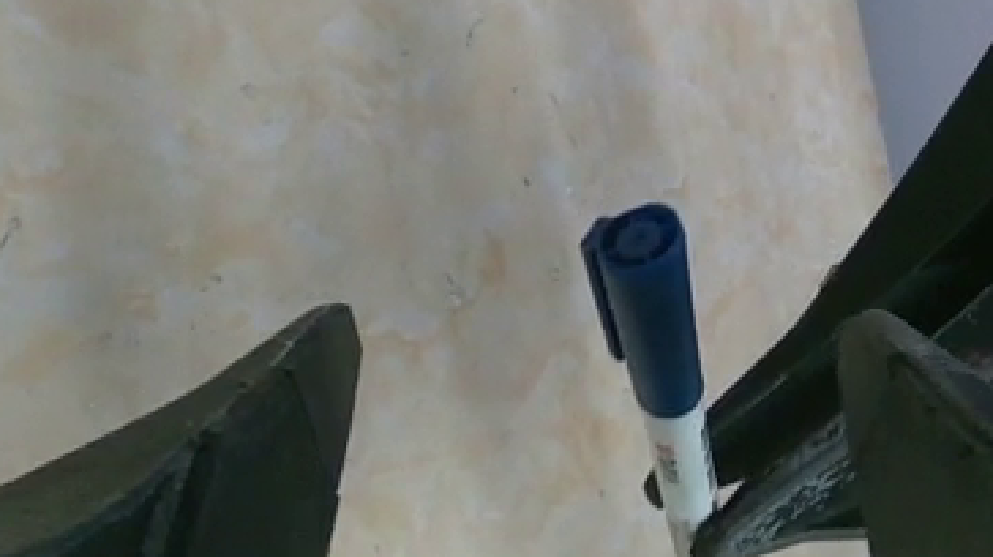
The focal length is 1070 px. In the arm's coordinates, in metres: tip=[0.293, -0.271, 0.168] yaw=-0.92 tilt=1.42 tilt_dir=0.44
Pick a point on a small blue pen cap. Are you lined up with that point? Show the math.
Small blue pen cap: pixel (639, 255)
Spot straight below the gripper: (601, 338)
Offset right in the picture: about -0.011 m, after correcting for the viewing angle (in raw pixels, the point is right of the landing spot)
Offset up in the picture: about 0.005 m
Picture right, in the arm's axes = (cos(yaw), sin(yaw)) = (cos(-0.92), sin(-0.92)) = (0.606, -0.796)
Picture up, in the arm's axes = (-sin(yaw), cos(yaw)) = (0.796, 0.606)
Move = offset right * picture right + offset up * picture up = -0.011 * (0.606, -0.796) + 0.005 * (0.796, 0.606) = (-0.003, 0.012) m
Target = tip + move = (0.293, -0.271) + (-0.003, 0.012) = (0.290, -0.259) m
Length of the move = sqrt((-0.003)^2 + 0.012^2) = 0.012 m
Lined up (within 0.02 m)? 0.012 < 0.02, so yes
